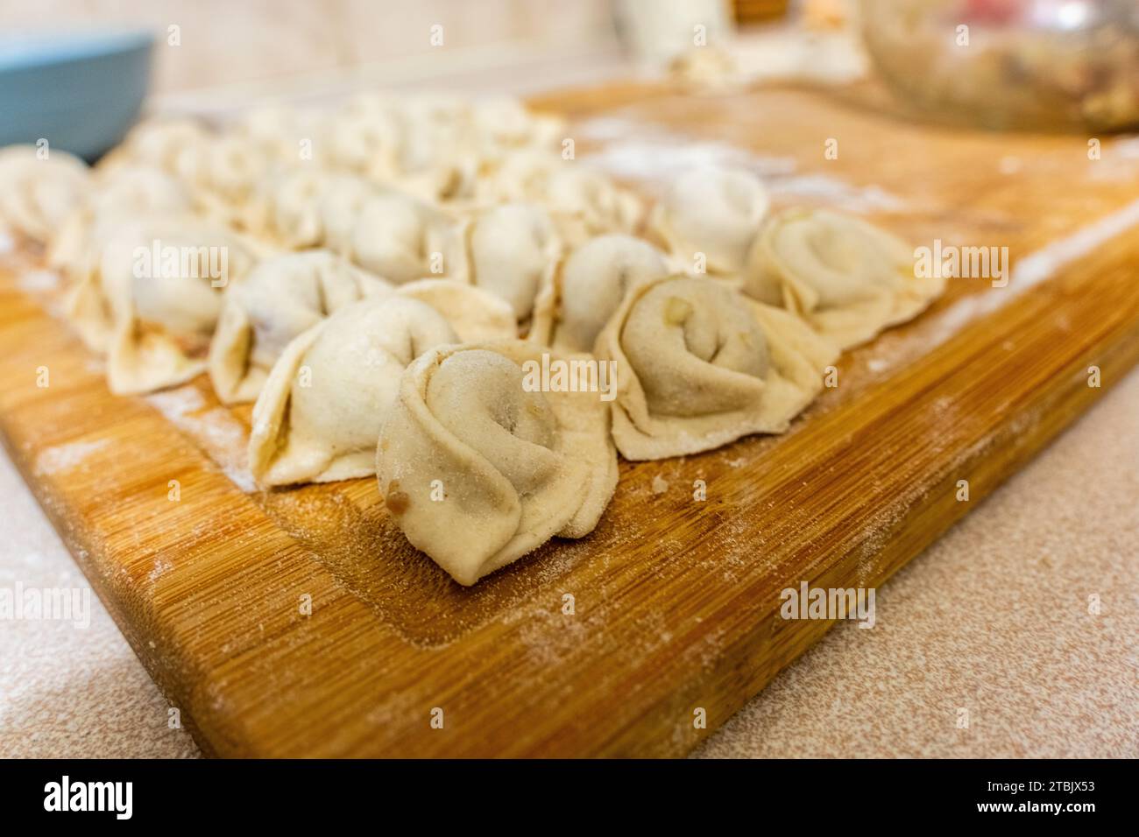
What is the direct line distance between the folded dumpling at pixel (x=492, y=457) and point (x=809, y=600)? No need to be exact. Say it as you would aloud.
six centimetres

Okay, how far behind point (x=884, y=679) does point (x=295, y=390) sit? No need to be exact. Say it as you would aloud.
four centimetres

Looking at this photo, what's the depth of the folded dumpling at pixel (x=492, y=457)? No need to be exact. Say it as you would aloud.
twenty-two centimetres

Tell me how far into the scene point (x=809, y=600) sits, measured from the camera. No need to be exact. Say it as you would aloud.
twenty-one centimetres

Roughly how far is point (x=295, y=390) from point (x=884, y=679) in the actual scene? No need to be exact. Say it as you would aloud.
thirteen centimetres

